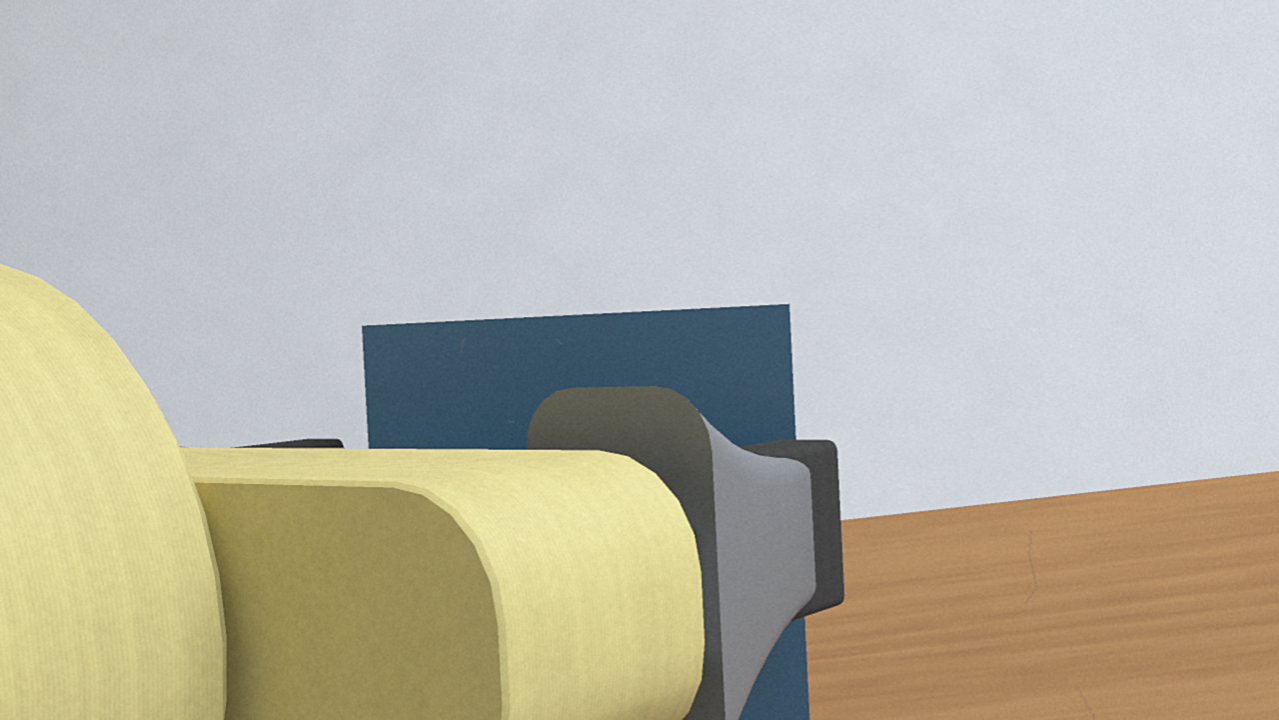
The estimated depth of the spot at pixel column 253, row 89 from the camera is 1247 mm.
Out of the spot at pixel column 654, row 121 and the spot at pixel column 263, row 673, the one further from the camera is the spot at pixel column 654, row 121.
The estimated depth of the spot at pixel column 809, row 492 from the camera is 206 mm.
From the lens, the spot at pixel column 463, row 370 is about 219 mm away.
